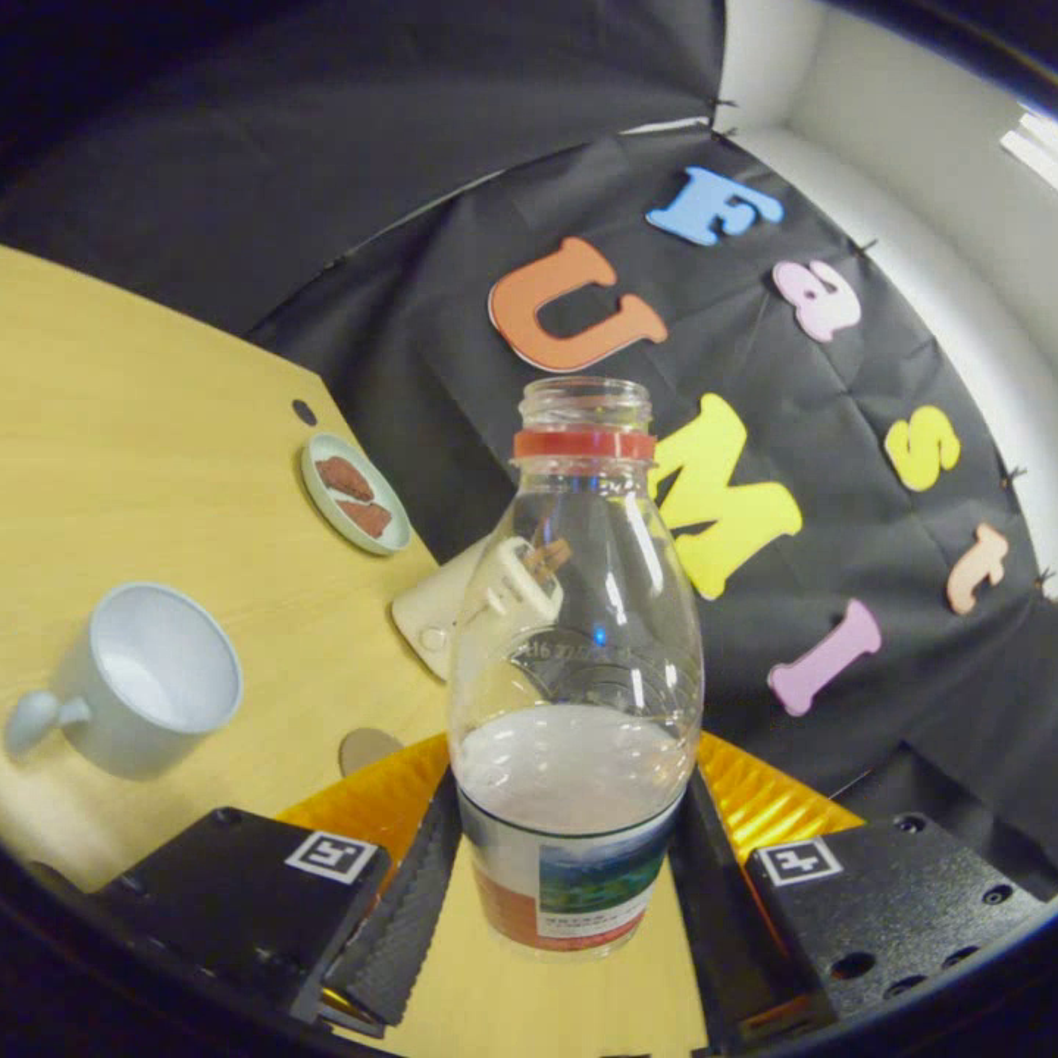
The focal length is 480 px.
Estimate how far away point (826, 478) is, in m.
0.886
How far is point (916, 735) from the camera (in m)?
0.881
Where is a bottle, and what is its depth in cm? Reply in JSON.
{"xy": [575, 685], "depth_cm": 9.2}
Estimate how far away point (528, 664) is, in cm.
9.4
